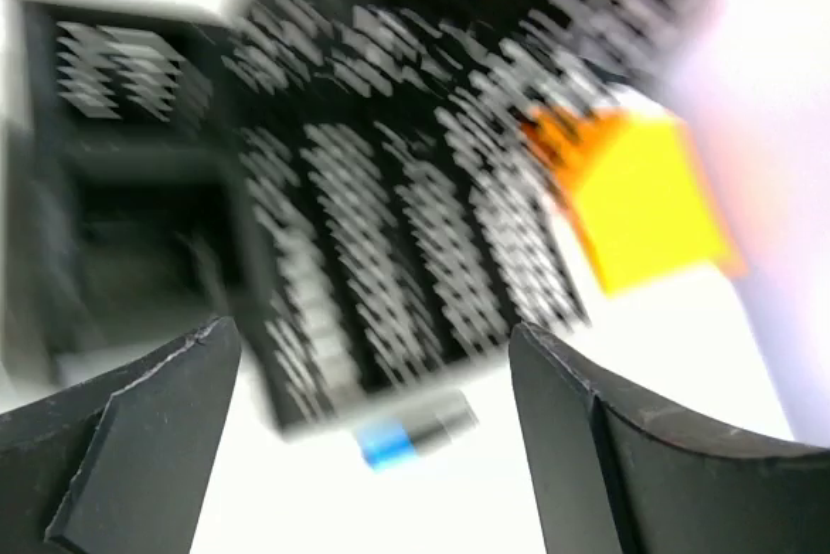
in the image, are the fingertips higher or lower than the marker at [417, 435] higher
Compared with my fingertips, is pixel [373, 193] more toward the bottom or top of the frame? top
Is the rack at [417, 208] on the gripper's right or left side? right
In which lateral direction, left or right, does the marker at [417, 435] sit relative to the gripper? right
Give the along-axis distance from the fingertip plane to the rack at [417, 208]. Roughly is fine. 30 cm
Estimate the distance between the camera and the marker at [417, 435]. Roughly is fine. 45 cm
